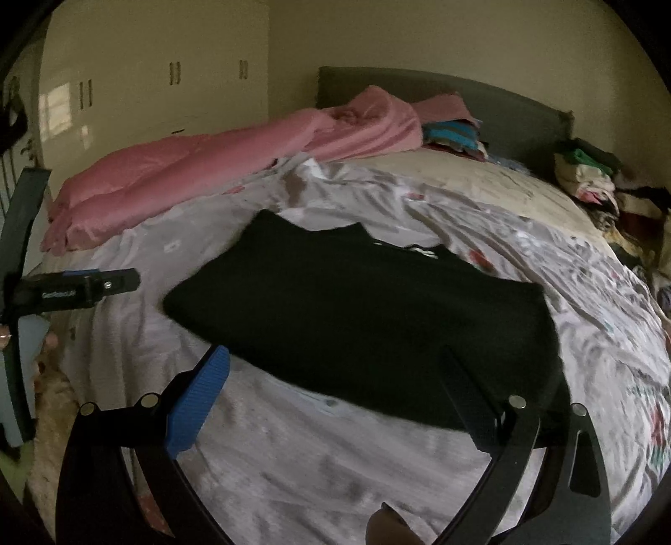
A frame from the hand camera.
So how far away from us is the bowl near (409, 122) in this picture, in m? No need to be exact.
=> No bowl visible.
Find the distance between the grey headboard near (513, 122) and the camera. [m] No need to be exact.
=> Roughly 1.28 m.
